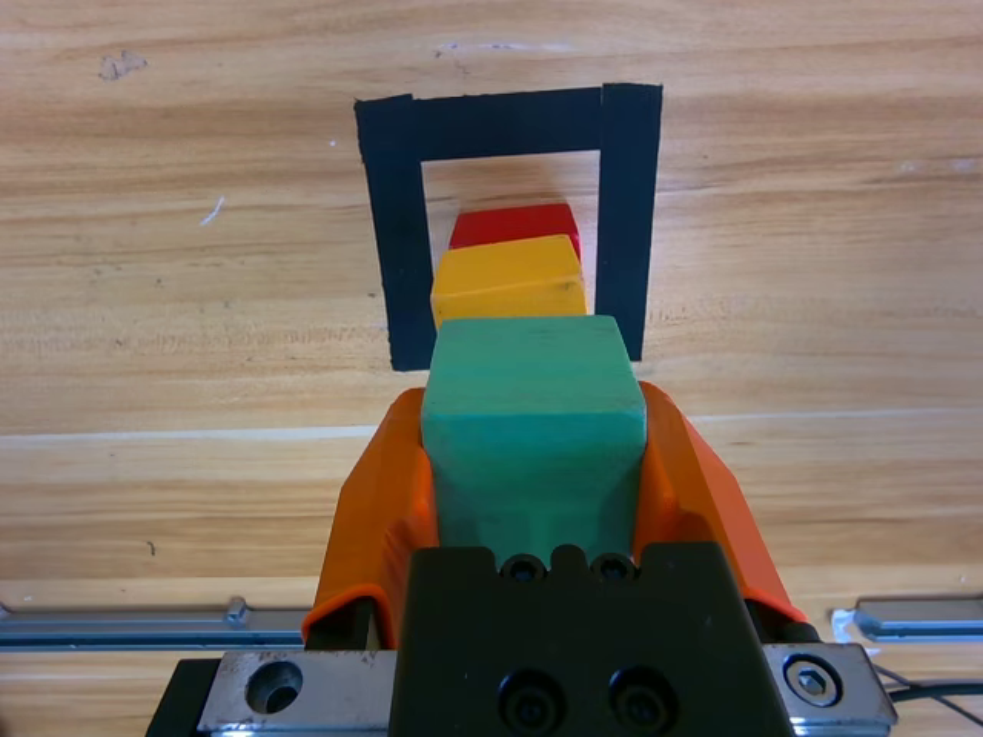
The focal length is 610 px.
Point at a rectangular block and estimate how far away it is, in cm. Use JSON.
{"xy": [533, 406], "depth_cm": 11.0}
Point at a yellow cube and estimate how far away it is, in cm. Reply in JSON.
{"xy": [530, 277], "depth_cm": 15.2}
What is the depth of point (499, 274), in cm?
15.7
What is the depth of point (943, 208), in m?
0.21
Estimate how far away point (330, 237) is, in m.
0.23
